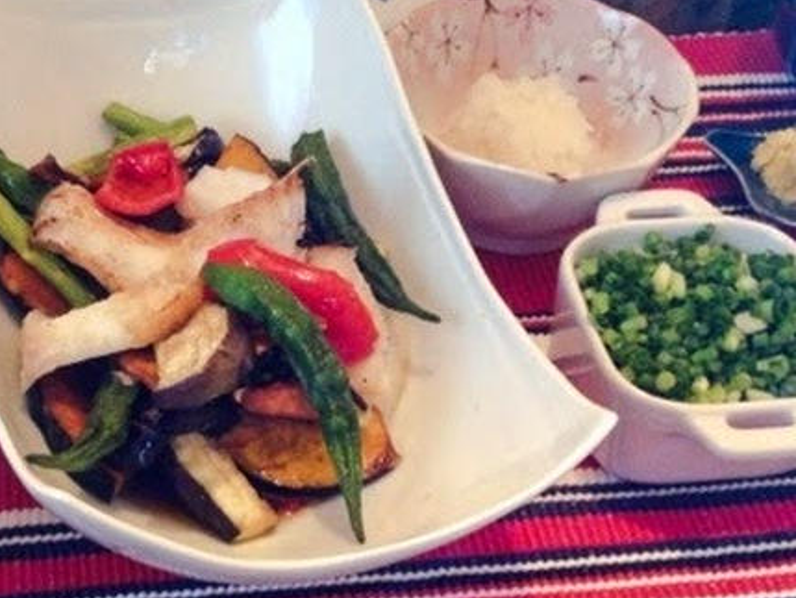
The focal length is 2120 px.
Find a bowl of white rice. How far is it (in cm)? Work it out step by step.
Location: (541, 108)
Endpoints: (404, 82), (685, 130)
Span in pixels = sqrt((685 - 404)^2 + (130 - 82)^2) = 285 px
True span: about 10.8 cm
Depth = focal length * true span / span in pixels = 2120 * 10.8 / 285 = 80.3 cm
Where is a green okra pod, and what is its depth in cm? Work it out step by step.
Location: (304, 367)
Endpoints: (245, 267), (363, 541)
Span in pixels = sqrt((363 - 245)^2 + (541 - 267)^2) = 298 px
True span: about 9.5 cm
Depth = focal length * true span / span in pixels = 2120 * 9.5 / 298 = 67.6 cm
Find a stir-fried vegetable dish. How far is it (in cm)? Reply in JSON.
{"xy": [199, 319], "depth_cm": 68.4}
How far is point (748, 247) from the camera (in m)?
0.74
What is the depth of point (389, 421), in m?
0.70
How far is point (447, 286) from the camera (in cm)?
72.0
